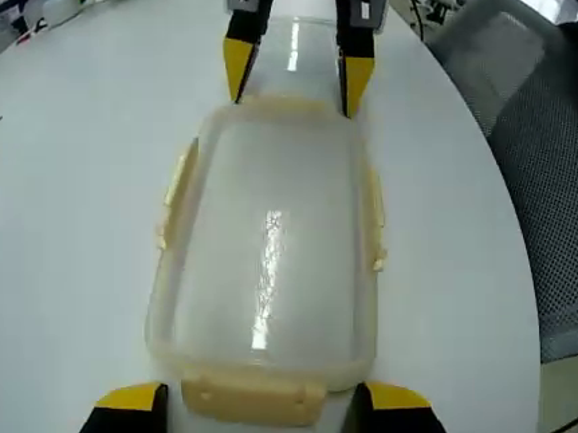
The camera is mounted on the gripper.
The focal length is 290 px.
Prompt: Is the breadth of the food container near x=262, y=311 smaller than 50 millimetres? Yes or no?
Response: No.

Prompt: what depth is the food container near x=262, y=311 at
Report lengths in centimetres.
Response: 13.4 centimetres, roughly.

